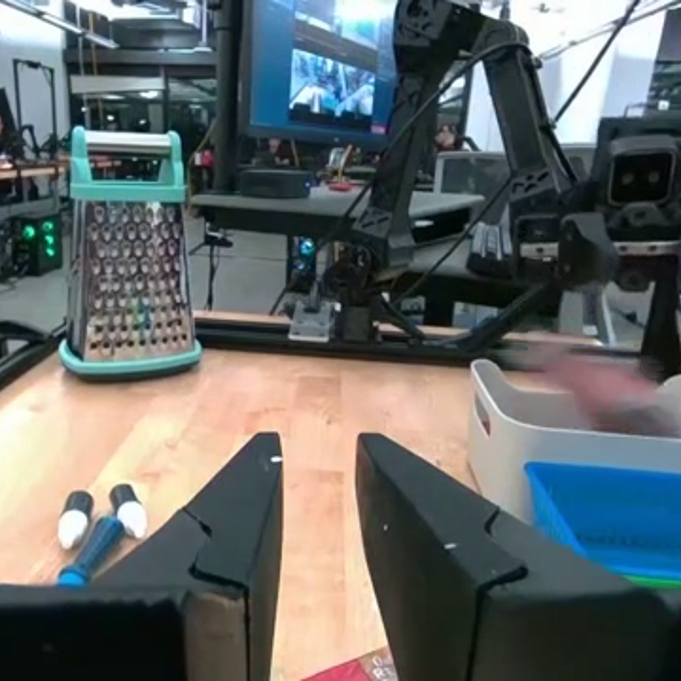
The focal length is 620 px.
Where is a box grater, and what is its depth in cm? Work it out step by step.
Position in the image: (131, 337)
Opposite edges: (130, 378), (142, 134)
Size in pixels = sqrt((142 - 130)^2 + (378 - 134)^2) = 244 px
Actual size: about 25.4 cm
Distance from the camera = focal length * actual size / size in pixels = 620 * 25.4 / 244 = 64.5 cm
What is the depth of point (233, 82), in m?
1.116
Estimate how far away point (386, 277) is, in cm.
75.0
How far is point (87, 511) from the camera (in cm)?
41.0
